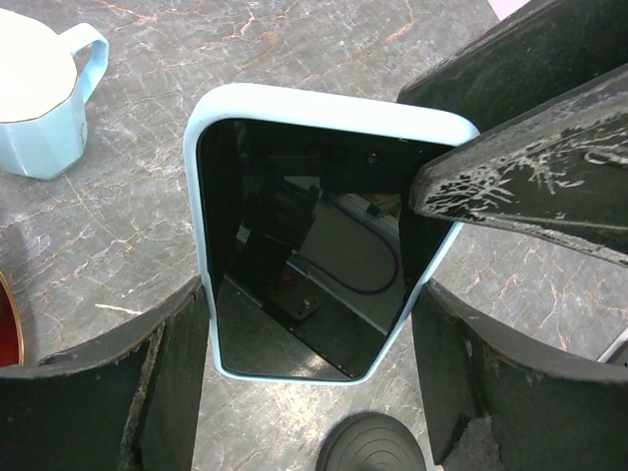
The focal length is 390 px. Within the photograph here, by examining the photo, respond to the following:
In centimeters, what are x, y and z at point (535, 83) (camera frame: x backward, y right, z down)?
(-9.9, 5.7, -4.0)

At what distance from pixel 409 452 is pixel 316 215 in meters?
0.341

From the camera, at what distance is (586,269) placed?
577mm

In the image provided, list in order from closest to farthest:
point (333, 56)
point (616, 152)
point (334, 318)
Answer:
point (616, 152) < point (334, 318) < point (333, 56)

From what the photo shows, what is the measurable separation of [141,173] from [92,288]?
0.114m

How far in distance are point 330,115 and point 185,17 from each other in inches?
17.57

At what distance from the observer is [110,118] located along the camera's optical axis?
0.374m

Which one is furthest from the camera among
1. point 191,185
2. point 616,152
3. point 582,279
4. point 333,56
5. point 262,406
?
point 582,279

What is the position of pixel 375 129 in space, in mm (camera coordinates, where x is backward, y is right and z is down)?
(-85, 14, -23)

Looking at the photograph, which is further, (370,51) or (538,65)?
(370,51)

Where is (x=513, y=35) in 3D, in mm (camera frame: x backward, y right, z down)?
(-94, 49, -49)

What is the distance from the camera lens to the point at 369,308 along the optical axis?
14.2 centimetres

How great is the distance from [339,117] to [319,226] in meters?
0.040

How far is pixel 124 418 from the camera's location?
2.97 inches

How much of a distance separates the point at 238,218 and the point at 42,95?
0.220m

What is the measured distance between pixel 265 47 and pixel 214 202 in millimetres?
427

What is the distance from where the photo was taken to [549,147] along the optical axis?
0.253 feet

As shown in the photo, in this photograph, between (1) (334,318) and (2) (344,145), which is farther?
(1) (334,318)

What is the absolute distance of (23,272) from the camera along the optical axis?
12.21 inches

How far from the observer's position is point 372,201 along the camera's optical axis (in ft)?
0.353

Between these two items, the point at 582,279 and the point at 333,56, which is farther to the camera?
the point at 582,279

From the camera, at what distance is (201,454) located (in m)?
0.317

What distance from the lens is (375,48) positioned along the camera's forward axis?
547mm
